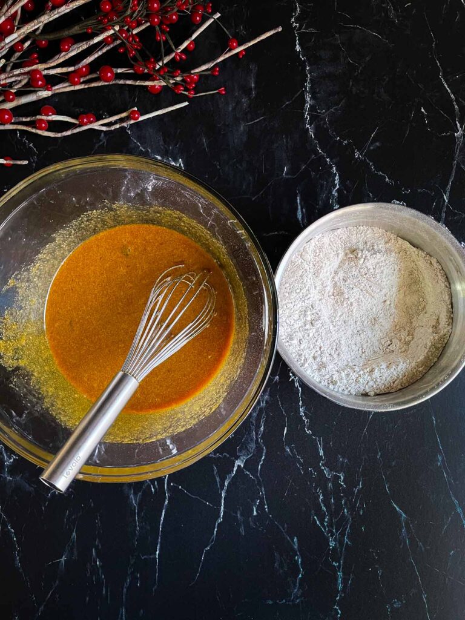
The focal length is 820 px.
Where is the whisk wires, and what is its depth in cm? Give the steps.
Position in the image: (167, 318)
Edges: (132, 376), (204, 270)
Size in the image = √((204 − 132)² + (376 − 270)²) = 128 px
Physical size ≈ 11.0 cm
Depth = focal length × physical size / size in the image = 820 × 11.0 / 128 = 70.5 cm
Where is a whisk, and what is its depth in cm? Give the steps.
Position in the image: (137, 364)
Edges: (51, 487), (204, 271)
Size in the image = √((204 − 51)² + (487 − 271)²) = 265 px
Physical size ≈ 22.2 cm
Depth = focal length × physical size / size in the image = 820 × 22.2 / 265 = 68.7 cm
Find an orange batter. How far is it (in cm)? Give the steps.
Position in the image: (118, 311)
Edges: (66, 261), (211, 378)
Size in the image = √((211 − 66)² + (378 − 261)²) = 186 px
Physical size ≈ 16.4 cm
Depth = focal length × physical size / size in the image = 820 × 16.4 / 186 = 72.3 cm
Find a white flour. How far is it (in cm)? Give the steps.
Position in the image: (364, 310)
Edges: (281, 282), (447, 338)
Size in the image = √((447 − 281)² + (338 − 282)²) = 175 px
Physical size ≈ 15.6 cm
Depth = focal length × physical size / size in the image = 820 × 15.6 / 175 = 73.1 cm
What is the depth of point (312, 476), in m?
0.761
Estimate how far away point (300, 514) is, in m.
0.761
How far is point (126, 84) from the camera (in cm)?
75.9
